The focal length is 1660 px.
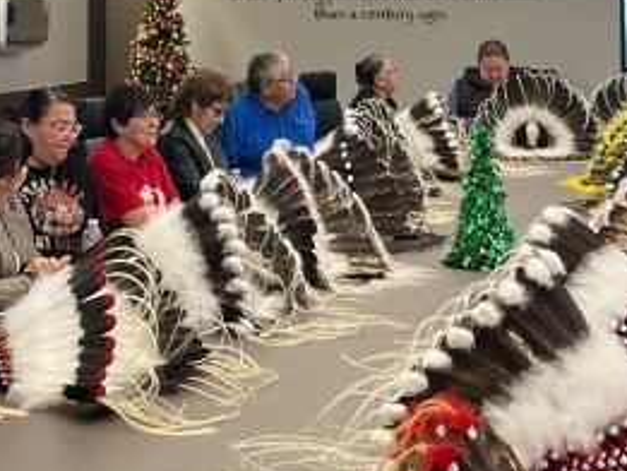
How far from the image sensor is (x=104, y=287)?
333 centimetres

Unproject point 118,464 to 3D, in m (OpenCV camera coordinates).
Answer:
(-0.34, 0.40, 2.88)

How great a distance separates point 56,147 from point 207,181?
5.81 ft

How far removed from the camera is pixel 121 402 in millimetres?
3235

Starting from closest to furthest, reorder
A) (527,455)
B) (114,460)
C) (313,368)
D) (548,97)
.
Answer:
(527,455) → (114,460) → (313,368) → (548,97)

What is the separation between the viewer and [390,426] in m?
2.33

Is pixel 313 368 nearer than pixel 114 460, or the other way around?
pixel 114 460

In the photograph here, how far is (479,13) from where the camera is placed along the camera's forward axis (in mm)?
12908

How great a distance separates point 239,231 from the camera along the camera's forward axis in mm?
3992

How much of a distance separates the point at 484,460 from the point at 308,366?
6.89 ft

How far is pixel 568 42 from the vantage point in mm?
12741

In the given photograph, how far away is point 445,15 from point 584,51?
112 cm

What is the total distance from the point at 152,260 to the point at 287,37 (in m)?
9.93

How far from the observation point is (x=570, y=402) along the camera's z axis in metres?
2.33

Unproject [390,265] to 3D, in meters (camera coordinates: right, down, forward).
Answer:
(0.24, 0.09, 5.08)

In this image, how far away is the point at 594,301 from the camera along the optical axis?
310 cm

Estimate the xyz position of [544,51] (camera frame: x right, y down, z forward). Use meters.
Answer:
(1.78, -1.42, 12.79)

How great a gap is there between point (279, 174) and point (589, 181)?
2.40 m

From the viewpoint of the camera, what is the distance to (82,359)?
3.25m

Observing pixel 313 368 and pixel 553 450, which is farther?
pixel 313 368

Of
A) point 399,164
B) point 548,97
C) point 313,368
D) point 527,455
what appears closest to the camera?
point 527,455

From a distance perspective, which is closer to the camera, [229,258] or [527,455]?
[527,455]

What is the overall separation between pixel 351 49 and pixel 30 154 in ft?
25.9
